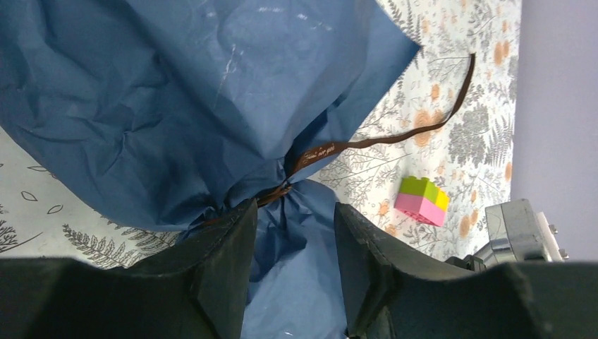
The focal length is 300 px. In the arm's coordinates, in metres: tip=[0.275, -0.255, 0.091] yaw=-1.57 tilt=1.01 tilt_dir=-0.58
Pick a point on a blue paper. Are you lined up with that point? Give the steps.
Blue paper: at (165, 94)
Where the gripper would land, going straight down: (265, 203)
Error right in the image ≈ -0.055 m
Error up in the image ≈ 0.052 m
Image right, in the arm's axes = (cos(yaw), sin(yaw)) = (cos(-1.57), sin(-1.57)) = (0.001, -1.000)
Image up, in the arm's axes = (-sin(yaw), cos(yaw)) = (1.000, 0.001)
Move = error right × image right + error up × image up = -0.055 × (0.001, -1.000) + 0.052 × (1.000, 0.001) = (0.052, 0.055) m
Target = tip + move = (0.275, -0.255) + (0.052, 0.055) = (0.327, -0.200) m
Distance to move = √(0.052² + 0.055²) = 0.076 m
Lined up (within 0.02 m)? 0.076 ≥ 0.02, so no
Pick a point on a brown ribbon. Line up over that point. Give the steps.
Brown ribbon: at (333, 147)
Where the gripper would land, going straight down: (265, 203)
Error right in the image ≈ 0.052 m
Error up in the image ≈ 0.031 m
Image right, in the arm's axes = (cos(yaw), sin(yaw)) = (cos(-1.57), sin(-1.57)) = (0.001, -1.000)
Image up, in the arm's axes = (-sin(yaw), cos(yaw)) = (1.000, 0.001)
Move = error right × image right + error up × image up = 0.052 × (0.001, -1.000) + 0.031 × (1.000, 0.001) = (0.031, -0.052) m
Target = tip + move = (0.275, -0.255) + (0.031, -0.052) = (0.306, -0.307) m
Distance to move = √(0.031² + (-0.052)²) = 0.061 m
Lined up to begin with (within 0.02 m)? 0.061 ≥ 0.02, so no
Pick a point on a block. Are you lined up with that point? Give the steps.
Block: at (414, 205)
Where the gripper would land, going straight down: (265, 203)
Error right in the image ≈ 0.220 m
Error up in the image ≈ -0.033 m
Image right, in the arm's axes = (cos(yaw), sin(yaw)) = (cos(-1.57), sin(-1.57)) = (0.001, -1.000)
Image up, in the arm's axes = (-sin(yaw), cos(yaw)) = (1.000, 0.001)
Move = error right × image right + error up × image up = 0.220 × (0.001, -1.000) + (-0.033) × (1.000, 0.001) = (-0.033, -0.220) m
Target = tip + move = (0.275, -0.255) + (-0.033, -0.220) = (0.242, -0.475) m
Distance to move = √((-0.033)² + (-0.220)²) = 0.222 m
Lined up (within 0.02 m)? 0.222 ≥ 0.02, so no
